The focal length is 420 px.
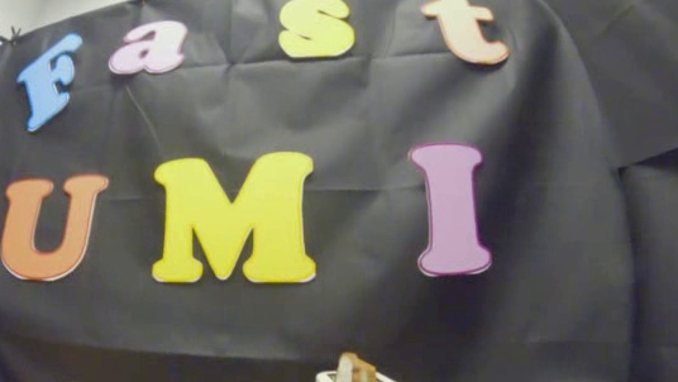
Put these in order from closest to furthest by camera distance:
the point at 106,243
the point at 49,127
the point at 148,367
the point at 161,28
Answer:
the point at 148,367, the point at 106,243, the point at 49,127, the point at 161,28

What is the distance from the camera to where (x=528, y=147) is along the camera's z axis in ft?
2.786

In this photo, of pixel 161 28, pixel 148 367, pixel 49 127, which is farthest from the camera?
pixel 161 28

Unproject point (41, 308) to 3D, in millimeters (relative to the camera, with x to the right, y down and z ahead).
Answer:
(-688, 288, 714)

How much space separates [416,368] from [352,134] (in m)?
0.582

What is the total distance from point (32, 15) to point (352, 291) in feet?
6.107

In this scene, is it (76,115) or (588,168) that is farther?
(76,115)

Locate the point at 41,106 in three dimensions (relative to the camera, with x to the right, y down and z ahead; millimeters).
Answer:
(-858, -339, 956)

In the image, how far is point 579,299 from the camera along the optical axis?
74.0cm

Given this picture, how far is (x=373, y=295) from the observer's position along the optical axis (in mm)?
772

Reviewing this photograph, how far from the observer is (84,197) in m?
0.837

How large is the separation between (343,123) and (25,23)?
4.929ft

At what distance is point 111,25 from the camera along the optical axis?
1.078 m

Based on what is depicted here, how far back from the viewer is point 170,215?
32.57 inches

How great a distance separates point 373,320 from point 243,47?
32.83 inches

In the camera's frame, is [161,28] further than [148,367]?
Yes

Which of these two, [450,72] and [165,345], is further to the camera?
[450,72]

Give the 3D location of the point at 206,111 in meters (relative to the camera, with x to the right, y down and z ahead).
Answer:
(-0.306, -0.225, 0.925)

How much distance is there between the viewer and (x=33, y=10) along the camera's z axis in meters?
1.304

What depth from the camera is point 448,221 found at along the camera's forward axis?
80.1 cm

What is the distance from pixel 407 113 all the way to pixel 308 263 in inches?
17.56

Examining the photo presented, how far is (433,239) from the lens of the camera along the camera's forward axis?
0.791 meters

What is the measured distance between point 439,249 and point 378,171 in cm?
22.4
